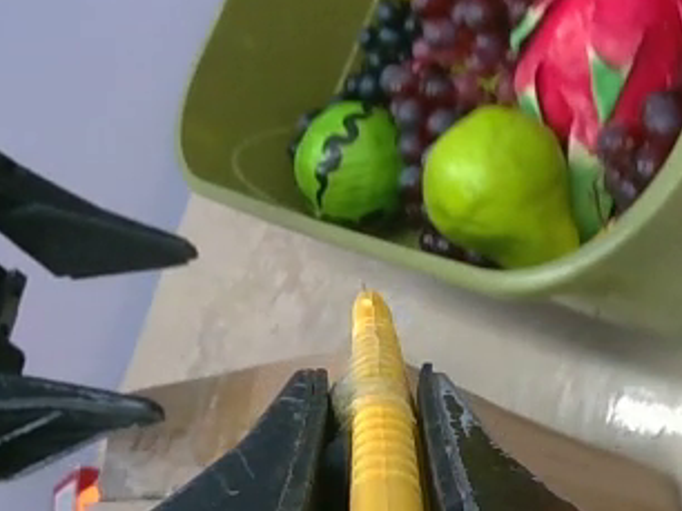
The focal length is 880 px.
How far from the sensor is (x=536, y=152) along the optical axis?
1.333 ft

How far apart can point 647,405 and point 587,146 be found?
14.0 centimetres

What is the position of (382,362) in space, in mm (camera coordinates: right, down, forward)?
(7, 17, 140)

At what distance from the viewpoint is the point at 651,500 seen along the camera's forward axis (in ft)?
1.286

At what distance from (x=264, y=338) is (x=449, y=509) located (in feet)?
2.084

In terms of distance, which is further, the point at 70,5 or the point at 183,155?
the point at 70,5

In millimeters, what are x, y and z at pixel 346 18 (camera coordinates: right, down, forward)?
(5, -169, 632)

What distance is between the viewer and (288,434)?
0.114m

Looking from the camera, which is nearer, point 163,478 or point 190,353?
point 163,478

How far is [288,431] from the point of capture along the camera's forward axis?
4.52 inches

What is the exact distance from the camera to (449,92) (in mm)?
521

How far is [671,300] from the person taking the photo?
1.158 ft

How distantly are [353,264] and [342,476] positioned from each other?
21.87 inches

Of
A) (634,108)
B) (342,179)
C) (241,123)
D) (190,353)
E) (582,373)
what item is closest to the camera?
(634,108)

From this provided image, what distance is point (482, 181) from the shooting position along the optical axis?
0.401 meters

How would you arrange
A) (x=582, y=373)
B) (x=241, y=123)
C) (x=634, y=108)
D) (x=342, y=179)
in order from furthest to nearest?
(x=241, y=123)
(x=342, y=179)
(x=582, y=373)
(x=634, y=108)

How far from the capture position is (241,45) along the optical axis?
0.592 m

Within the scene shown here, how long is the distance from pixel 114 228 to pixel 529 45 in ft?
0.736

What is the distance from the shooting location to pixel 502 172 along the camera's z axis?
1.313 feet

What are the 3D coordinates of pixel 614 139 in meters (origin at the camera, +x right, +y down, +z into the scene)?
(0.114, -0.048, 0.363)

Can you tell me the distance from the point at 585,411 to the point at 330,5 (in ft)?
1.090

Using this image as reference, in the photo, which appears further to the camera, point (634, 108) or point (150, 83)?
point (150, 83)

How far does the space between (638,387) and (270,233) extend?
0.385m
